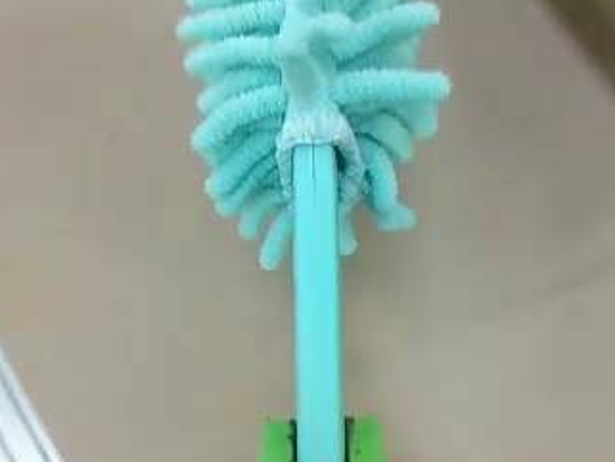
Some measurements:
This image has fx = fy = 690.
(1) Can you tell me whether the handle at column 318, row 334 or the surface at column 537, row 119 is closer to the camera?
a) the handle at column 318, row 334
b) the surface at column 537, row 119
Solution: a
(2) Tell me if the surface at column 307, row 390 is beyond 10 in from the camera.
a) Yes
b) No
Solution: b
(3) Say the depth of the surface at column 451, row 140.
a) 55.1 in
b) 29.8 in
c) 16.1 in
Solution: c
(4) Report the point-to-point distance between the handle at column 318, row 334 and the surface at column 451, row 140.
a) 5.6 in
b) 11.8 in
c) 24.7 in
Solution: b
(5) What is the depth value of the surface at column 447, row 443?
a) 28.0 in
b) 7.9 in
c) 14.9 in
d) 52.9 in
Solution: c
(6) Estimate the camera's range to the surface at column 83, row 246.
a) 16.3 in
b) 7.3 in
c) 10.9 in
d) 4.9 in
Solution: a
